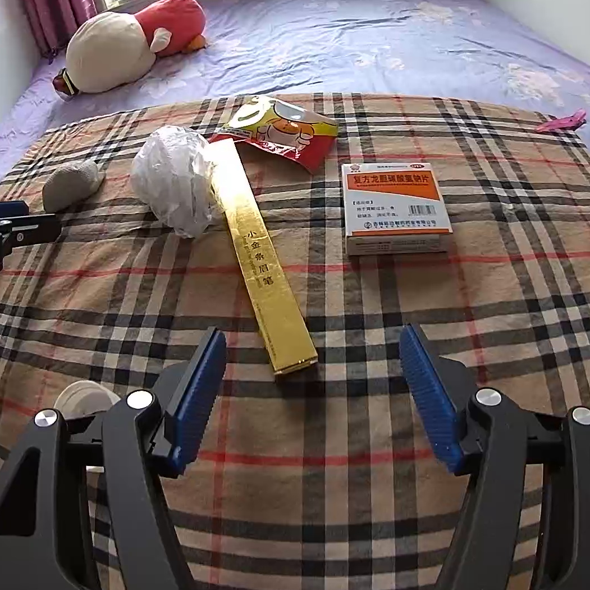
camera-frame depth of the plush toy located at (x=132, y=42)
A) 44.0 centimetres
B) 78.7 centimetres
B
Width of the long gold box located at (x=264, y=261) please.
1.7 centimetres
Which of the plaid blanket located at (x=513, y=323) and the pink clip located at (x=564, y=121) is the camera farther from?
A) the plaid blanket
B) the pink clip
B
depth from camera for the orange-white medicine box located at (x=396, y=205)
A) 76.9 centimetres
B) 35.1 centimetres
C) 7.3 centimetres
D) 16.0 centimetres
D
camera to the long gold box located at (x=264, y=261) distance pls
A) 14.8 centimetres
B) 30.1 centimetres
A
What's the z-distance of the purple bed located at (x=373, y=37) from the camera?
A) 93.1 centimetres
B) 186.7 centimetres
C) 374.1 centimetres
A
